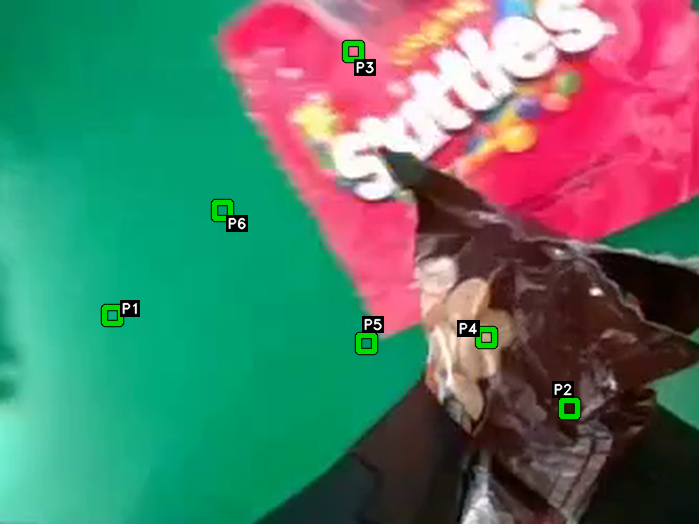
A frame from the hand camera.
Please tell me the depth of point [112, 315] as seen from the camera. Roughly 19.8cm
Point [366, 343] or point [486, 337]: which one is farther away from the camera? Point [366, 343]
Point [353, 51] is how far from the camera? Roughly 13.8cm
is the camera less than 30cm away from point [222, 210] Yes
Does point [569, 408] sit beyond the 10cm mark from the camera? No
